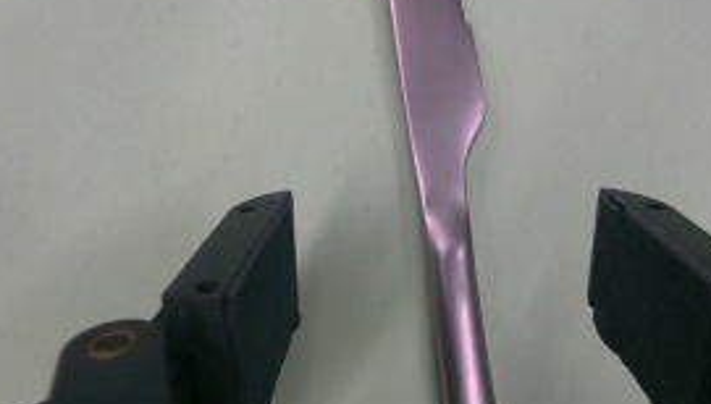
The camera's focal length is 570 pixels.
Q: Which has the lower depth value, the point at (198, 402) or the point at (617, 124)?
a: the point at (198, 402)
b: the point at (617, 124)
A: a
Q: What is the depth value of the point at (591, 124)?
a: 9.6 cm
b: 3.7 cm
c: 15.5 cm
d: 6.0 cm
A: c
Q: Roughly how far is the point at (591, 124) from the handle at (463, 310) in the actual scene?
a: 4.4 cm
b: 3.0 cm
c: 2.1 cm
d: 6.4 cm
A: d
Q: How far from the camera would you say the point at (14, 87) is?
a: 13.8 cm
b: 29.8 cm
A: a
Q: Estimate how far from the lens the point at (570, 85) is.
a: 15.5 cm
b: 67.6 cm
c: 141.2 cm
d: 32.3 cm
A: a
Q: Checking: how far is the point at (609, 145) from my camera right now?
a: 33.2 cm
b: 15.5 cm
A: b
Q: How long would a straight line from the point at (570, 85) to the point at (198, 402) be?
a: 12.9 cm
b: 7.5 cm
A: a
